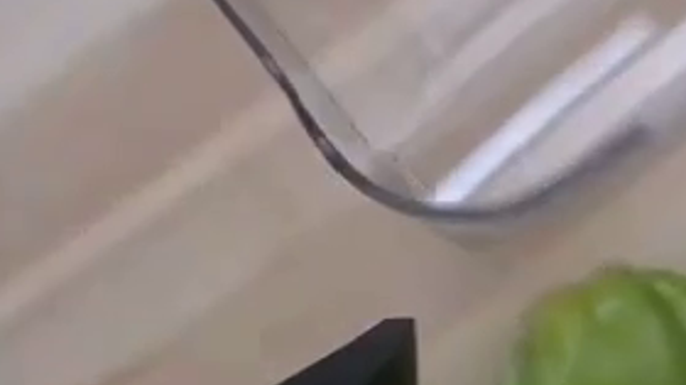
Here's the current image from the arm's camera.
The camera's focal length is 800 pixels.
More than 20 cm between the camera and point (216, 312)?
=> yes
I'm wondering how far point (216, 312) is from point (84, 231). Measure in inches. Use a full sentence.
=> The vector from point (84, 231) to point (216, 312) has a length of 1.9 in.
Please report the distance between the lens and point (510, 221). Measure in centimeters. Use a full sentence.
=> The estimated depth of point (510, 221) from the camera is 23.6 cm.
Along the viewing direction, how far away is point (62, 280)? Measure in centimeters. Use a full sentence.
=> The camera is separated from point (62, 280) by 25.6 cm.
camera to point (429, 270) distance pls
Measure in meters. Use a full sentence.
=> The estimated depth of point (429, 270) from the camera is 0.237 m.
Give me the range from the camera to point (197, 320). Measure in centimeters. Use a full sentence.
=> The estimated depth of point (197, 320) from the camera is 24.6 cm.
